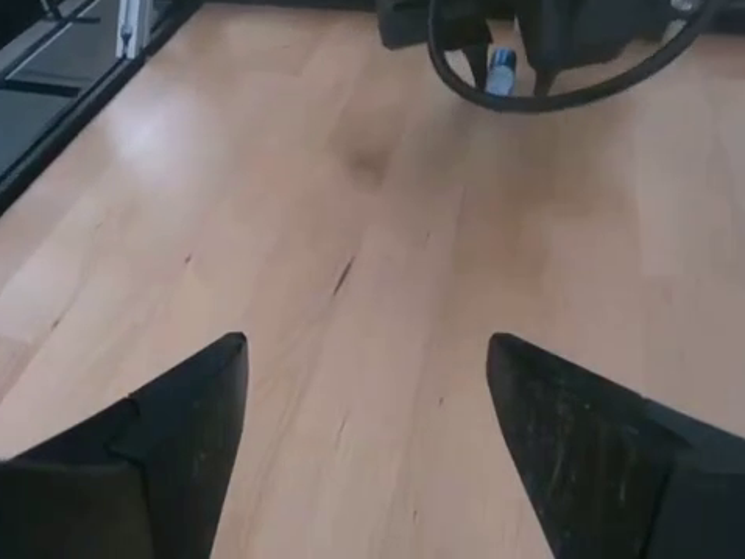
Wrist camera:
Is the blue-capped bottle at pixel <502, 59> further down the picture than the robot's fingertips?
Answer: No.
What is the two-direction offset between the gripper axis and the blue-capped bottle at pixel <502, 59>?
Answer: Just 10.2 cm to the right and 7.4 cm up.
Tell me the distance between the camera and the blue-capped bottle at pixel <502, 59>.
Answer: Close to 32.1 cm.
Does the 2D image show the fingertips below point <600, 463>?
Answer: No.
